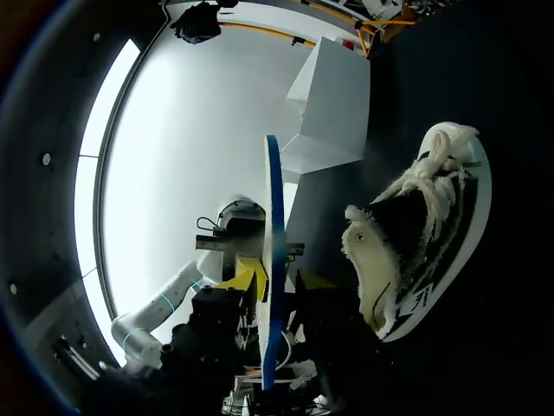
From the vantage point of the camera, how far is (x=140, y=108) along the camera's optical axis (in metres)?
1.238

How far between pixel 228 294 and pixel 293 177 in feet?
5.148

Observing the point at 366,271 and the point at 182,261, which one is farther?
the point at 182,261

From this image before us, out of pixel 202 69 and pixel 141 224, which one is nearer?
pixel 202 69

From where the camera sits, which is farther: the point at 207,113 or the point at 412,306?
the point at 207,113

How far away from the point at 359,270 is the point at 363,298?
0.040 metres

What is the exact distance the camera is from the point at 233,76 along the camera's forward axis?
1304mm

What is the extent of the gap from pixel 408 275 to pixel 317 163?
40.4cm

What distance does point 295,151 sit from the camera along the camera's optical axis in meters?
0.403

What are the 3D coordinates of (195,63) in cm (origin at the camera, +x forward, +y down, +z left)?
(122.1, -138.1, 79.8)

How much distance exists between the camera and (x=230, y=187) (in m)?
1.512

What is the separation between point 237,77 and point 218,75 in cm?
18.4

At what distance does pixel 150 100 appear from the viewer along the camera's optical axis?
1.239m

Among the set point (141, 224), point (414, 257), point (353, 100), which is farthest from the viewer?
point (141, 224)

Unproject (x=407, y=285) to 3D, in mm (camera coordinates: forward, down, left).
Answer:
(93, 54, -88)

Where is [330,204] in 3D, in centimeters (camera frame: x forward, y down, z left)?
(42.5, -0.4, -12.5)

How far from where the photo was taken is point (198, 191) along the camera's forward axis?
4.830 ft

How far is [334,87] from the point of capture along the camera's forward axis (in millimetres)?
298

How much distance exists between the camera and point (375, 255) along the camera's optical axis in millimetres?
159

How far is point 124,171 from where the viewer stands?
4.265 ft

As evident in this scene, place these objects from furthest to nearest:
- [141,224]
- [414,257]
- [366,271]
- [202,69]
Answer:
[141,224], [202,69], [366,271], [414,257]

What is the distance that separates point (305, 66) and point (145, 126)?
1625mm

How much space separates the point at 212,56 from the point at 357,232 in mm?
1941
